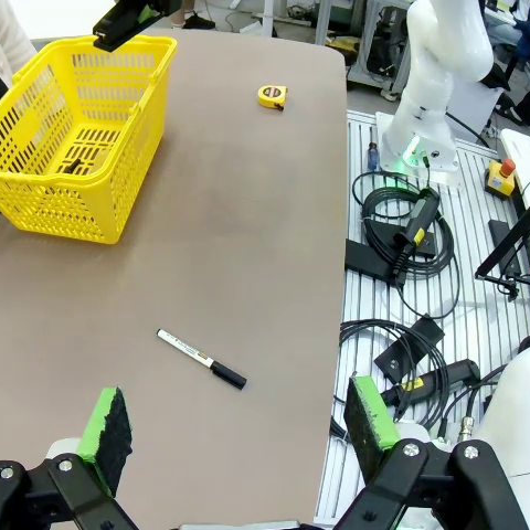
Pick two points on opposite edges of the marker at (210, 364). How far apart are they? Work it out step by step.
True size ≈ 13.7 cm
Opposite edges: (157, 331), (243, 384)
Size in pixels = √((243 − 157)² + (384 − 331)²) = 101 px
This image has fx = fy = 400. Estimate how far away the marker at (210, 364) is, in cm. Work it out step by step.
Depth = focal length × true size / size in pixels = 400 × 13.7 / 101 = 54.3 cm
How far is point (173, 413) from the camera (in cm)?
48.2
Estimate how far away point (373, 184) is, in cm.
88.6
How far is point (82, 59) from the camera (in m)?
0.638
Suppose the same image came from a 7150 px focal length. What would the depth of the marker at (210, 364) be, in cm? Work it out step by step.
Depth = focal length × true size / size in pixels = 7150 × 13.7 / 101 = 969.9 cm
